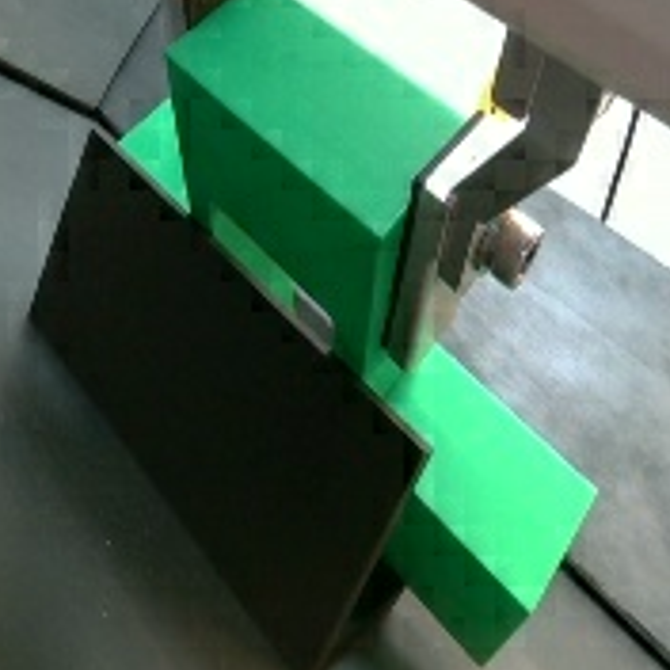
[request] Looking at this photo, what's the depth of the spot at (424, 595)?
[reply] 172 mm from the camera.
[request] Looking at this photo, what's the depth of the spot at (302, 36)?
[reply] 178 mm from the camera.
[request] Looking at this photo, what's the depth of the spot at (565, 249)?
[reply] 434 mm from the camera.
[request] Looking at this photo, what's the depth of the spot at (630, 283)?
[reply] 422 mm from the camera.
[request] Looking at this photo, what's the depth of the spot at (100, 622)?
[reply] 108 mm from the camera.
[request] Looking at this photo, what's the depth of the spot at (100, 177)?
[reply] 165 mm from the camera.
